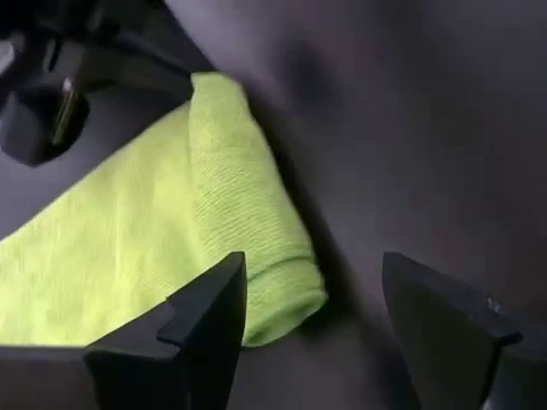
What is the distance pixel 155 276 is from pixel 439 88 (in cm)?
16.4

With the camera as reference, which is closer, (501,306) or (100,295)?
(501,306)

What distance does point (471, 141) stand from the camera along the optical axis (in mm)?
139

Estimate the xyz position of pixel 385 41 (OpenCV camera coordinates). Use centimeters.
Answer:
(5.5, -7.9, 17.7)

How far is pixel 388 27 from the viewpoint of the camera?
0.589 feet

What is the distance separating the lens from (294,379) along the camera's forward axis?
0.14 m

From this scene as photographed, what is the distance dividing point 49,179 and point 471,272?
32.1 cm

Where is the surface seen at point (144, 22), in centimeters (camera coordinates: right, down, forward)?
(-7.2, -10.2, 20.7)

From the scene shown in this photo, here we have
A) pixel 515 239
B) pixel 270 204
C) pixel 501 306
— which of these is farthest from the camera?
pixel 270 204

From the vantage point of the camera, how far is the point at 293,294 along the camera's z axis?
139 mm

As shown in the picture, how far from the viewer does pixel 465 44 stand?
154mm

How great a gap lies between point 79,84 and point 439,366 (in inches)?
8.87

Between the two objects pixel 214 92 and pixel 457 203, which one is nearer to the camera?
pixel 457 203

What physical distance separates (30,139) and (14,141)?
1.1 centimetres

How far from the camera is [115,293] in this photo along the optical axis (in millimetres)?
210

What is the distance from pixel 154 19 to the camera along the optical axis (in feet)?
0.68

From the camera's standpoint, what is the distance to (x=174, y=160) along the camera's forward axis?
22.3 centimetres

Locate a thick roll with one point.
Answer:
[251, 216]
